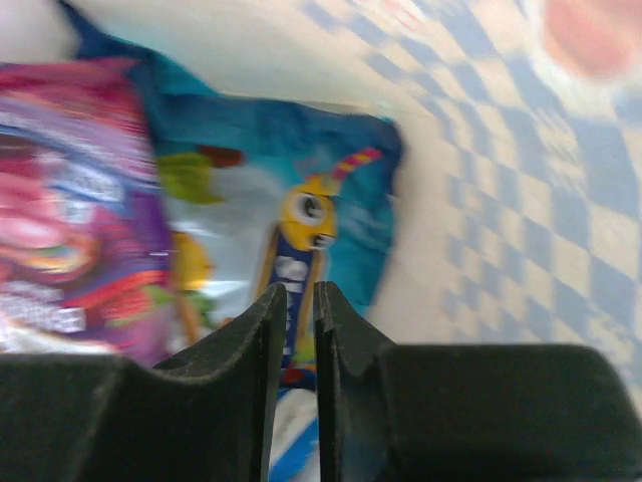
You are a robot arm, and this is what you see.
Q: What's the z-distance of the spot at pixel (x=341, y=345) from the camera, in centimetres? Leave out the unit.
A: 8.5
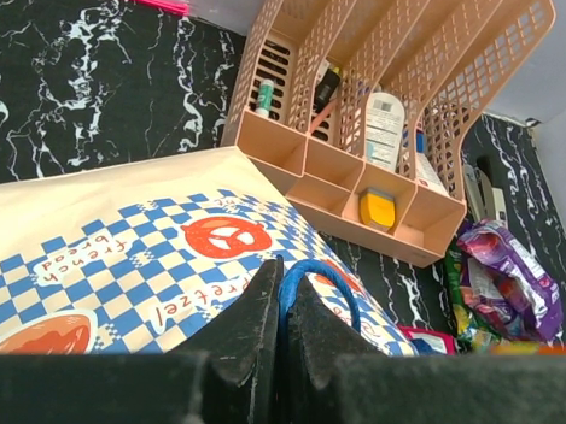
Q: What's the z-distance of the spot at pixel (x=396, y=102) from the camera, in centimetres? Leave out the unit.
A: 69.6
